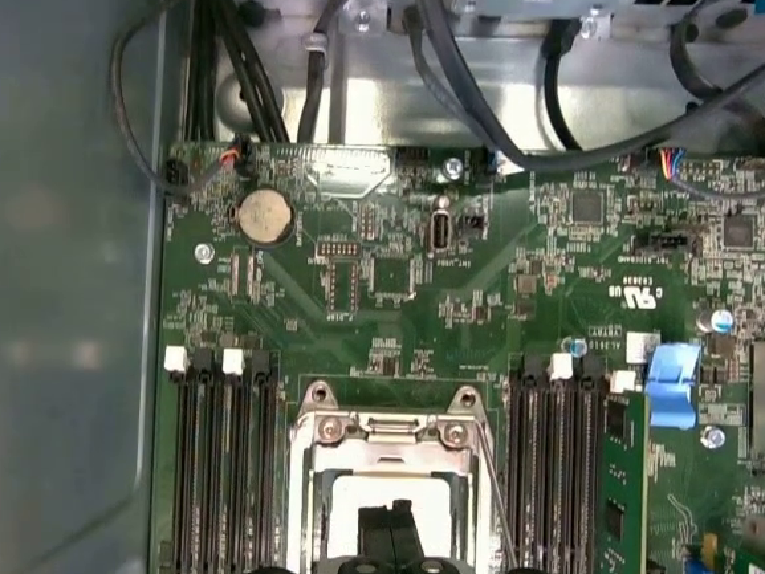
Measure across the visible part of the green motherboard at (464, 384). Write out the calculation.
Physical size ≈ 22.5 cm
Opposite edges: (158, 377), (753, 392)
Size in pixels = √((753 - 158)² + (392 - 377)²) = 595 px
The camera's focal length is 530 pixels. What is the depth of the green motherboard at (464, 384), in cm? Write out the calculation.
Distance from the camera = focal length × physical size / size in pixels = 530 × 22.5 / 595 = 20.0 cm
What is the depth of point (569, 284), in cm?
19.9
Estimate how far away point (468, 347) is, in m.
0.20
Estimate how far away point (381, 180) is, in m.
0.20
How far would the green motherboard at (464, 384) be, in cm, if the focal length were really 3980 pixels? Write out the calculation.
Distance from the camera = focal length × physical size / size in pixels = 3980 × 22.5 / 595 = 150.5 cm
